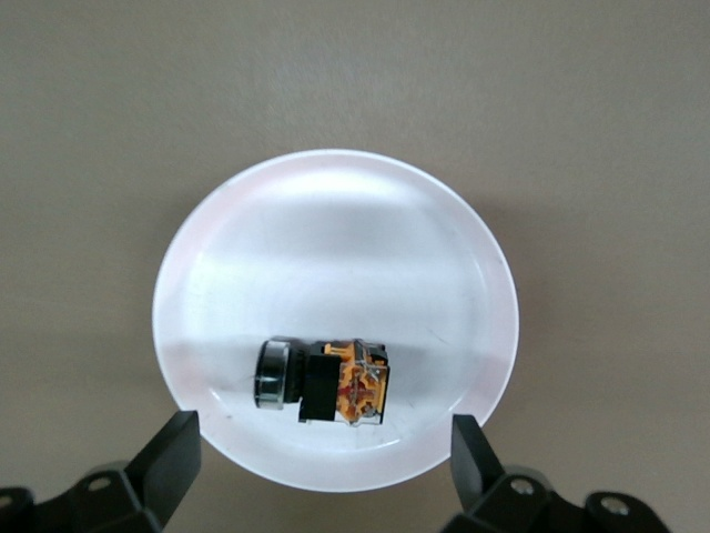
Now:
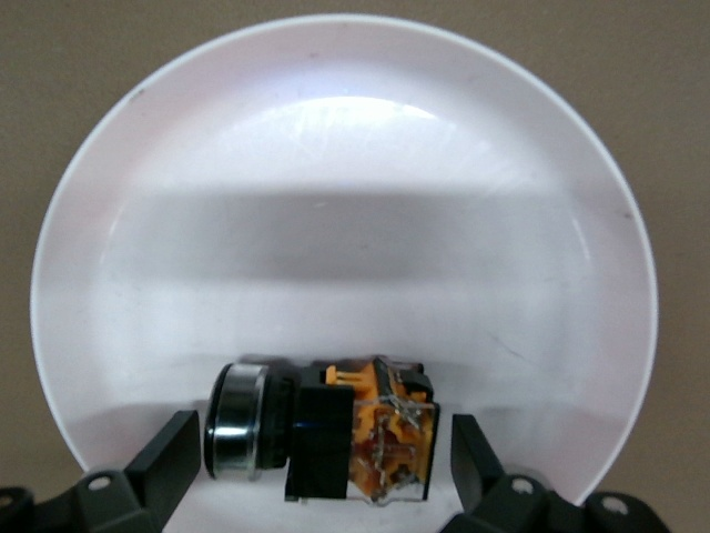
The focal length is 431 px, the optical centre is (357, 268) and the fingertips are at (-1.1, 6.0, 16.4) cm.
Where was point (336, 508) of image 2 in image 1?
[328, 426]
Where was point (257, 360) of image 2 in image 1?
[283, 339]
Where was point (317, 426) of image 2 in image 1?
[319, 378]
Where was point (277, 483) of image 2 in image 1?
[295, 411]
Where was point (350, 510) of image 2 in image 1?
[336, 428]
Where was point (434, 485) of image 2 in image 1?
[386, 415]
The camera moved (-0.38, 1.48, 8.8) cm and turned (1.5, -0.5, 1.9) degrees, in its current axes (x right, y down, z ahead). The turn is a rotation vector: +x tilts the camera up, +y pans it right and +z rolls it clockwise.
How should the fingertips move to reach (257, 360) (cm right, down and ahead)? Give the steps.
Same point in image 1: (283, 339)
Lens distortion: small
Without the rotation = (283, 339) rotated by (-1.5, 0.5, -1.9) degrees = (289, 353)
Shift in x = 289 - 257 = 32 px
Pixels from centre = 289 - 357 = -68 px
Depth = (focal length × move right - pixels from centre × move ahead) / shift = (431 × (-0.38) - (-68) × 8.8) / 32 = (-163.78 - (-598.4)) / 32 = 434.62 / 32 = 13.6 cm
Right of the camera = (x - centre x) × depth / focal length = (257 - 357) × 13.6 / 431 = -3.2 cm
Down from the camera = (y - centre y) × depth / focal length = (360 - 268) × 13.6 / 431 = 2.9 cm
From the fingertips = (right, down, depth) - fingertips = (-3.2, 2.9, 13.6) - (-1.1, 6.0, 16.4) = (-2.1, -3.1, -2.8) cm
Between the fingers? no
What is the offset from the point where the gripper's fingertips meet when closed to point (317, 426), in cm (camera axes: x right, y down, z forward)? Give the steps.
Same point in image 1: (319, 378)
Lens distortion: small
Without the rotation = (319, 378) rotated by (-1.5, 0.5, -1.9) degrees = (326, 391)
Shift in y = 391 - 426 = -35 px
Pixels from centre = 391 - 268 = 123 px
Depth = (focal length × move down - pixels from centre × move ahead) / shift = (431 × 1.48 - 123 × 8.8) / (-35) = (637.88 - 1082.4) / (-35) = -444.52 / (-35) = 12.7 cm
Right of the camera = (x - centre x) × depth / focal length = (317 - 357) × 12.7 / 431 = -1.2 cm
Down from the camera = (y - centre y) × depth / focal length = (426 - 268) × 12.7 / 431 = 4.7 cm
From the fingertips = (right, down, depth) - fingertips = (-1.2, 4.7, 12.7) - (-1.1, 6.0, 16.4) = (-0.1, -1.3, -3.7) cm
Between the fingers? maybe
